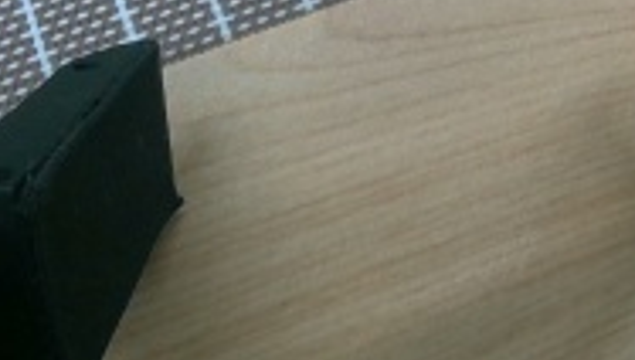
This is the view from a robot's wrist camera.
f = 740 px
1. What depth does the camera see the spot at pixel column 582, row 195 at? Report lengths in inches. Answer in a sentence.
The depth at the spot at pixel column 582, row 195 is 4.1 inches.
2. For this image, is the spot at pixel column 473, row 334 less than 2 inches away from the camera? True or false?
False
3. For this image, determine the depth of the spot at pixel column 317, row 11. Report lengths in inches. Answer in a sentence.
The depth of the spot at pixel column 317, row 11 is 4.3 inches.
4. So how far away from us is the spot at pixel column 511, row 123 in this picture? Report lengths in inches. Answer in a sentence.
The depth of the spot at pixel column 511, row 123 is 4.2 inches.
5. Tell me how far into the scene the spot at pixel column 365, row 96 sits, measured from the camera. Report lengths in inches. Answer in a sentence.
The depth of the spot at pixel column 365, row 96 is 4.2 inches.
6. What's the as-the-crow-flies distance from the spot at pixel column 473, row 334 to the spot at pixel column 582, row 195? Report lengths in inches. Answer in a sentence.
The Euclidean distance from the spot at pixel column 473, row 334 to the spot at pixel column 582, row 195 measures 1.0 inches.
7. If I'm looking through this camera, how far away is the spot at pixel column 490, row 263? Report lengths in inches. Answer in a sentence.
The camera's distance to the spot at pixel column 490, row 263 comes out to 4.0 inches.
